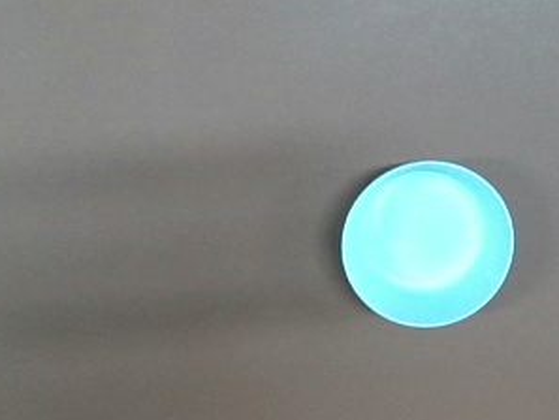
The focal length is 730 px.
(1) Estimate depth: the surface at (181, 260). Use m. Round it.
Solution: 0.57 m
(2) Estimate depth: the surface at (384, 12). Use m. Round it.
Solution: 0.52 m
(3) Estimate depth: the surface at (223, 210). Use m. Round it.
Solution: 0.56 m
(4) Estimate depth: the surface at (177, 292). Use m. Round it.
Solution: 0.58 m
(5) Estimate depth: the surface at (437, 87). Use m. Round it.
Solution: 0.53 m
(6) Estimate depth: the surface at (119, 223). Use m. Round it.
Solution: 0.57 m
